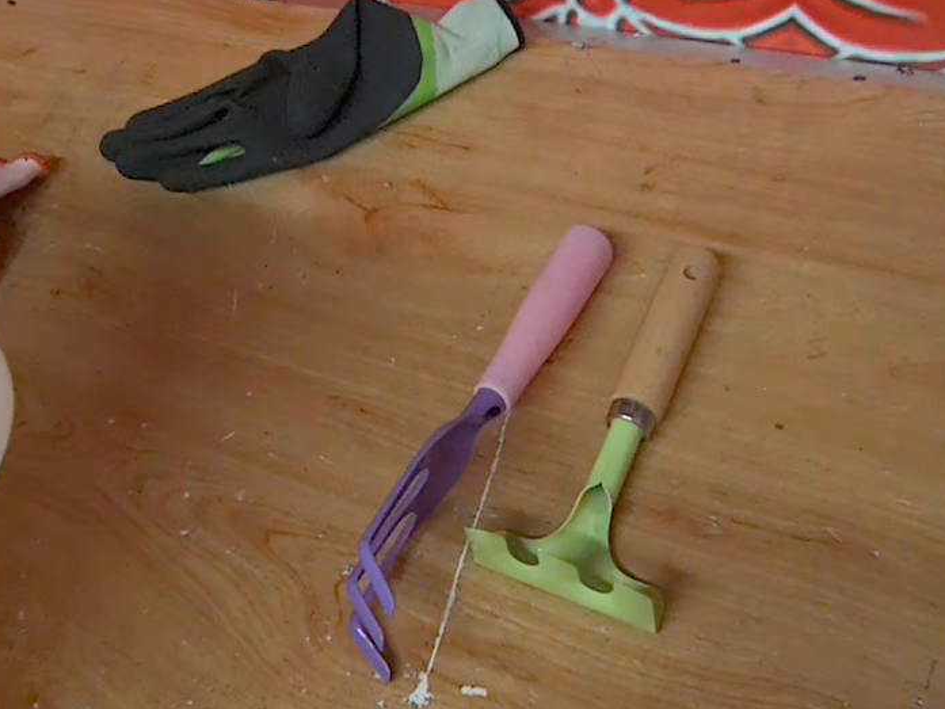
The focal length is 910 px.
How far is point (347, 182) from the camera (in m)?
0.508
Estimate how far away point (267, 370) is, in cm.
44.1
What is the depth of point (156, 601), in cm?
37.8
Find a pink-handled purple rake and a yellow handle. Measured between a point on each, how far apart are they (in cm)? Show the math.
Pink-handled purple rake: at (579, 262), depth ≈ 41.7 cm
Yellow handle: at (669, 330), depth ≈ 38.6 cm
Gap in the image plane ≈ 4.6 cm
Depth gap = 41.7 − 38.6 = 3.1 cm
Distance = √(gap in the image plane² + depth gap²) = √(4.6² + 3.1²) = 5.5 cm
